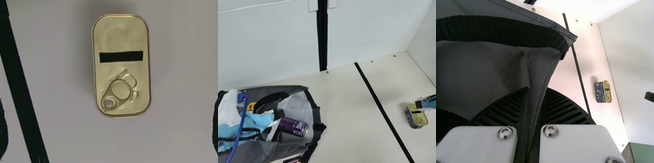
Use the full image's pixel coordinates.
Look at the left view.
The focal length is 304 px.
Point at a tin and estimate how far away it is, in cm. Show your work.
Pixel: (122, 41)
Endpoints: (119, 13), (123, 116)
Span in pixels = √((123 − 119)² + (116 − 13)²) = 103 px
Physical span ≈ 10.1 cm
Depth = focal length × physical span ÷ span in pixels = 304 × 10.1 ÷ 103 = 29.8 cm
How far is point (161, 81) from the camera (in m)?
0.35
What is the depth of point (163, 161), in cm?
35.3
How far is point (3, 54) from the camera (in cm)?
32.2
